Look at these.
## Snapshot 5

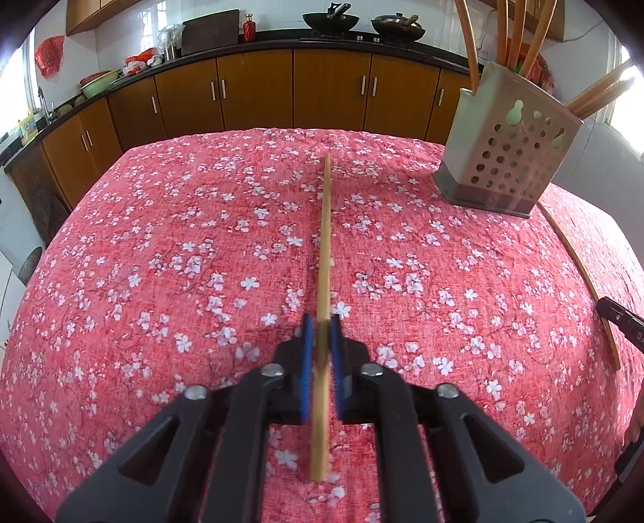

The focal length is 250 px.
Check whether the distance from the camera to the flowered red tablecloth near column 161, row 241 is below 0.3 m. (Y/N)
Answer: Y
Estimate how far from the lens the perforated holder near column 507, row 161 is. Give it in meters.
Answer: 0.165
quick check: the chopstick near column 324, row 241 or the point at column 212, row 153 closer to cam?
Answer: chopstick near column 324, row 241
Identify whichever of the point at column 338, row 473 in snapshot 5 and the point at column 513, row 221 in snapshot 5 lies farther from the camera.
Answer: point at column 513, row 221 in snapshot 5
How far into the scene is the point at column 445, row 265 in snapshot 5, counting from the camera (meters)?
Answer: 0.162
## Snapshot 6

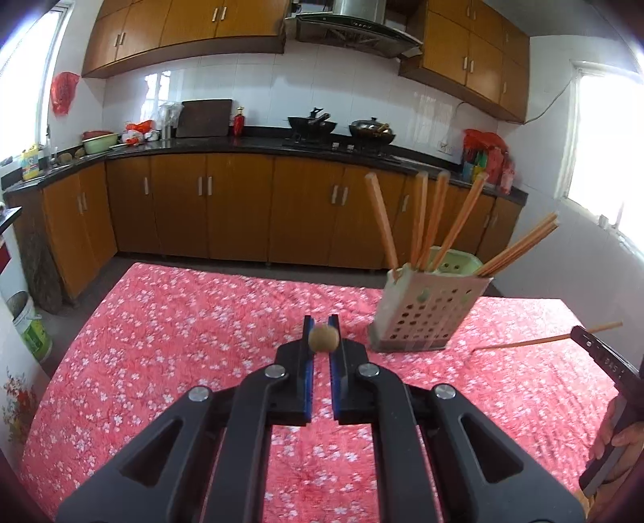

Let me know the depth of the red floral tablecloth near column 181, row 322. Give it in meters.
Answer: 0.308
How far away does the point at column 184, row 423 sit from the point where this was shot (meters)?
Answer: 0.051
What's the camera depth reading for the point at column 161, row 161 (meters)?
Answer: 1.105
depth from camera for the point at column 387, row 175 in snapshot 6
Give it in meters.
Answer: 1.320
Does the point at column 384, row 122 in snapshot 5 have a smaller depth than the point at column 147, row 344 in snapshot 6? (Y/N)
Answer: N
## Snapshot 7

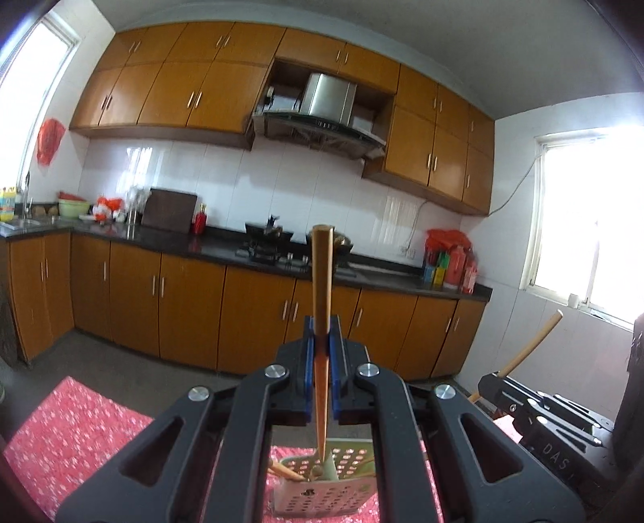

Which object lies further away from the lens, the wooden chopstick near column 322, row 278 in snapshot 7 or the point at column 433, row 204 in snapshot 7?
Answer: point at column 433, row 204 in snapshot 7
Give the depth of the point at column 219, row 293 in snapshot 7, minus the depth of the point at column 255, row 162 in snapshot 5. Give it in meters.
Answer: 0.997
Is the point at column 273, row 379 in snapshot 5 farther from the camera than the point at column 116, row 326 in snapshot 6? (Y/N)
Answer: N
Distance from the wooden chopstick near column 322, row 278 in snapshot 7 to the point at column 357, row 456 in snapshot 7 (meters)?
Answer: 0.289
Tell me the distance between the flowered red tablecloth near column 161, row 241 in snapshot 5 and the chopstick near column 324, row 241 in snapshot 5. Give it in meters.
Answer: 0.126
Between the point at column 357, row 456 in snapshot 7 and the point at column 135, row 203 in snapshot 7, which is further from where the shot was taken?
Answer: point at column 135, row 203 in snapshot 7
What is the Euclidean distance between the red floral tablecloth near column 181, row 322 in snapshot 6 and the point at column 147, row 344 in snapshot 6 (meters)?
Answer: 0.064
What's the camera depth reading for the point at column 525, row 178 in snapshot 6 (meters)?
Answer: 1.442
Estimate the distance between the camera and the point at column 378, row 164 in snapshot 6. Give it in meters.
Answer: 1.282
